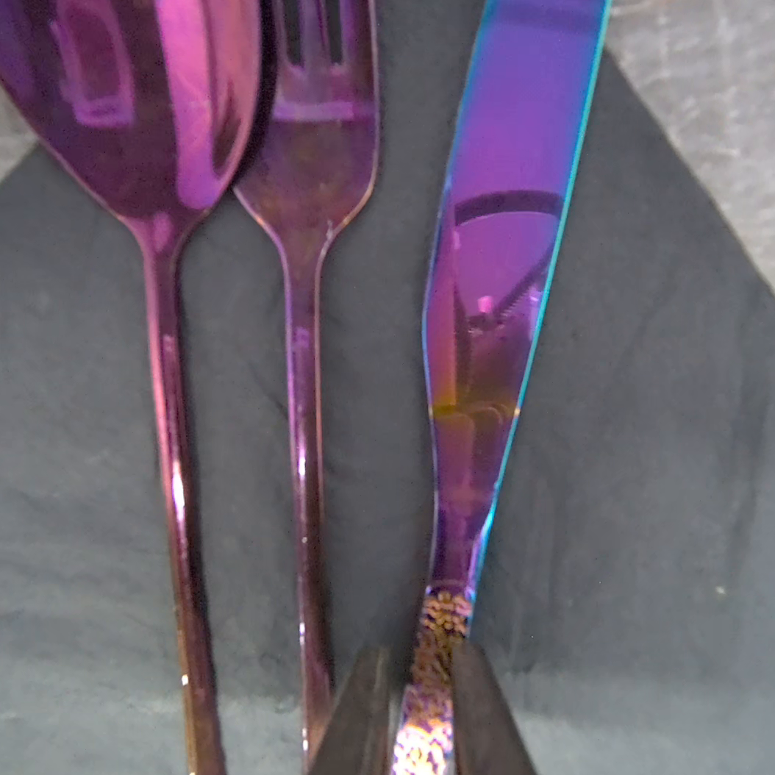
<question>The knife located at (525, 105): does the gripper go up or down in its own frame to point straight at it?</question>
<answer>up</answer>
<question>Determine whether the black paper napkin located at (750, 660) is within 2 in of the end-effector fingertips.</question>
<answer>no</answer>
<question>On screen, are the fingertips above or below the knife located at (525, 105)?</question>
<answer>below</answer>
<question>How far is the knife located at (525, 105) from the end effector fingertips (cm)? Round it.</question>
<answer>approximately 9 cm</answer>
